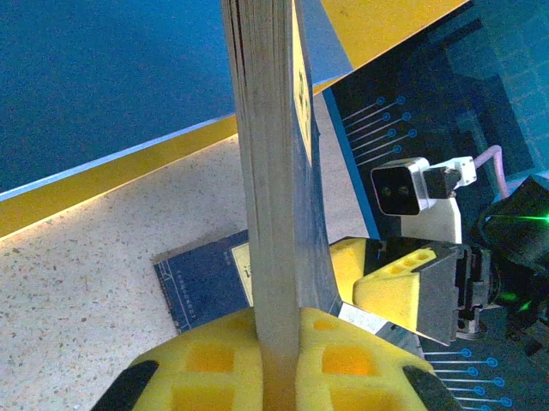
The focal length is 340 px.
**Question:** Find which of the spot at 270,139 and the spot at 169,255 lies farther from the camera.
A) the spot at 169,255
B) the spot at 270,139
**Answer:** A

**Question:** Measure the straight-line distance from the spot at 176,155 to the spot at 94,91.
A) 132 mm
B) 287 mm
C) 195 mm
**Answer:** C

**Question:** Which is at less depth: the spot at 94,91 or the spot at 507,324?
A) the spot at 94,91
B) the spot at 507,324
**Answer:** A

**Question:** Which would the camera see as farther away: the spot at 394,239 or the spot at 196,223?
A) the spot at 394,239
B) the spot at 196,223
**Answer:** B

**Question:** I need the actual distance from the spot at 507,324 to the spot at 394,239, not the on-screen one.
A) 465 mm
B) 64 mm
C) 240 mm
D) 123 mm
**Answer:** D

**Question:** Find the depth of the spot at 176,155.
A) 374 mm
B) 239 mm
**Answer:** A

